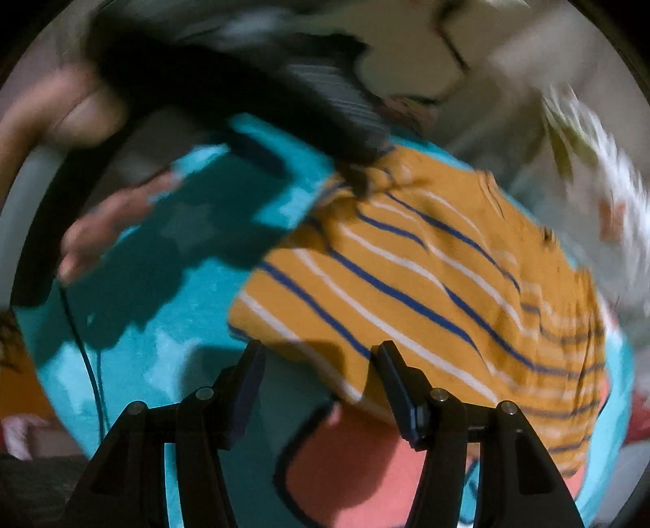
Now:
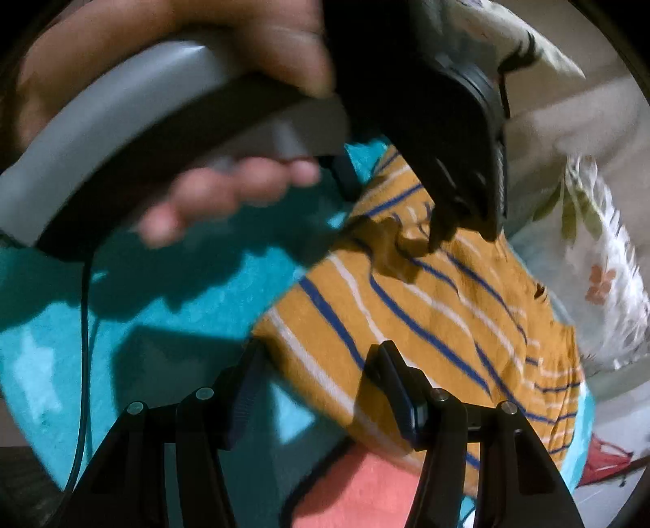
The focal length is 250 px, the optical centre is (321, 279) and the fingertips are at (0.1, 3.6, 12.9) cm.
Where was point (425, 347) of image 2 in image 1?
[396, 306]
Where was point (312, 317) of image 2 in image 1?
[282, 295]
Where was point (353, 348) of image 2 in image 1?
[318, 307]
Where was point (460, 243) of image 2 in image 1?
[429, 198]
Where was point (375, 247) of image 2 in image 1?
[325, 220]
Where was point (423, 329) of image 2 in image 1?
[390, 287]
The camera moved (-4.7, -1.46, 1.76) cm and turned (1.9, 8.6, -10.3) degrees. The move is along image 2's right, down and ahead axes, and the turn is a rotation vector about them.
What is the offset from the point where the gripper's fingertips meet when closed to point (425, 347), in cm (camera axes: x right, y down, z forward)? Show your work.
In image 1: (396, 306)
Lens distortion: too large to triangulate
Depth by eye ≈ 14.1 cm
Right of the camera ≈ 6.4 cm
Down from the camera ≈ 4.3 cm
From the fingertips = (right, down, depth) - fingertips = (6.4, 4.3, 14.1) - (0.1, 3.6, 12.9) = (6.3, 0.7, 1.2) cm
Would closing now pinch that exact spot? no
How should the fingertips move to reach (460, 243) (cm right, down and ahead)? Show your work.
In image 1: (429, 198)
Lens distortion: too large to triangulate
Depth by eye ≈ 18.9 cm
Right of the camera ≈ 11.9 cm
Down from the camera ≈ -3.1 cm
From the fingertips = (right, down, depth) - fingertips = (11.9, -3.1, 18.9) - (0.1, 3.6, 12.9) = (11.8, -6.7, 6.0) cm
Would closing now pinch that exact spot? no
